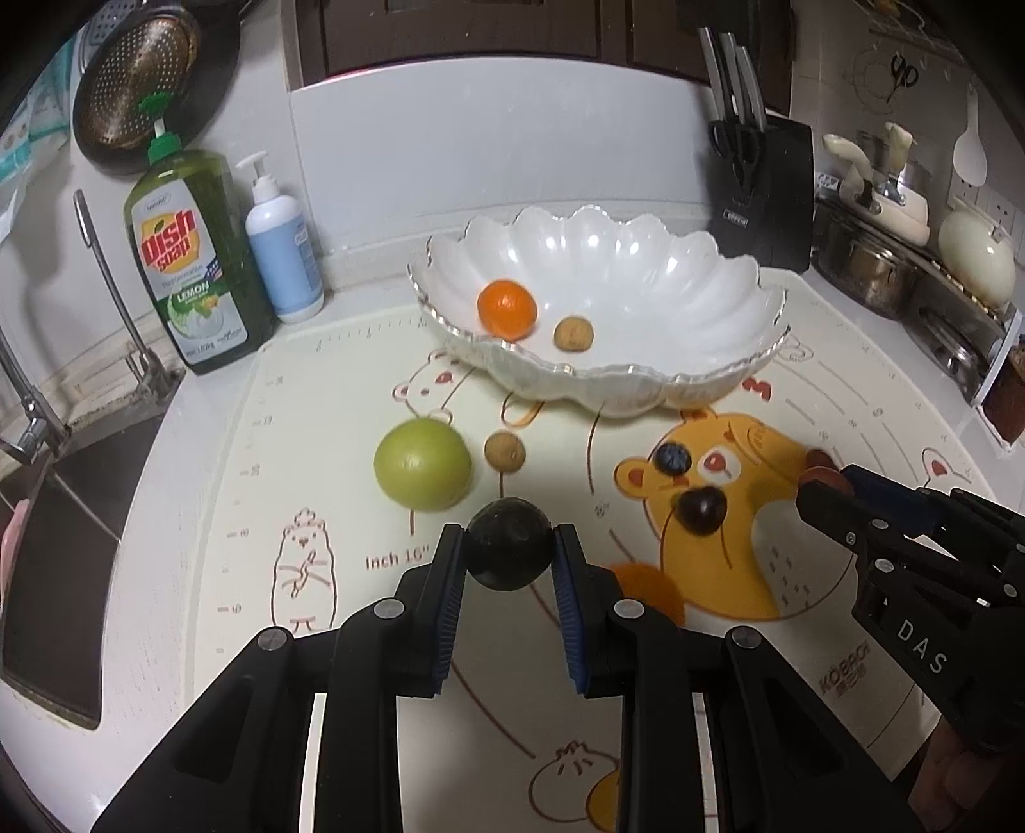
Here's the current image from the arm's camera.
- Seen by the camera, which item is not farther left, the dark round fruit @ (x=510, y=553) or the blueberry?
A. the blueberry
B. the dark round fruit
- A
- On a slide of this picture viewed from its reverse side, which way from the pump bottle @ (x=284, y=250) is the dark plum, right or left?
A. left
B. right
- A
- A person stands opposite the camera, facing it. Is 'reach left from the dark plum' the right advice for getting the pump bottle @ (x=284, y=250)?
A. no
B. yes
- A
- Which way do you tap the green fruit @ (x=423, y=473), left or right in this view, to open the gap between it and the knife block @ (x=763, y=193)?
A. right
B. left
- B
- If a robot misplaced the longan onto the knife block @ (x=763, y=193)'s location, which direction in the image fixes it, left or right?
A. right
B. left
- B
